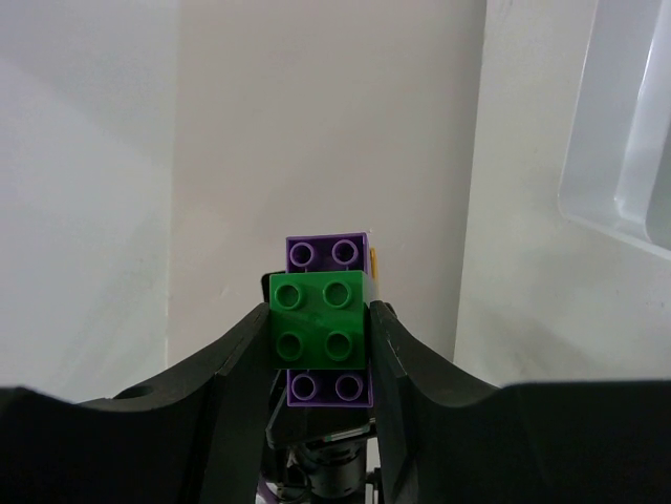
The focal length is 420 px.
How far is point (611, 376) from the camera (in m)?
0.296
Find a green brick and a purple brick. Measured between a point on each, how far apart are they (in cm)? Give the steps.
Green brick: pixel (318, 309), depth ~ 13.7 cm
Purple brick: pixel (329, 252), depth ~ 15.9 cm
Offset in the image plane ~ 1.9 cm
Depth offset = 15.9 - 13.7 = 2.2 cm
Total distance = sqrt(offset in the image plane**2 + depth offset**2) = sqrt(1.9**2 + 2.2**2) = 2.9 cm
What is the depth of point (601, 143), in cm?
29.0
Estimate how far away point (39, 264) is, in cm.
81.6
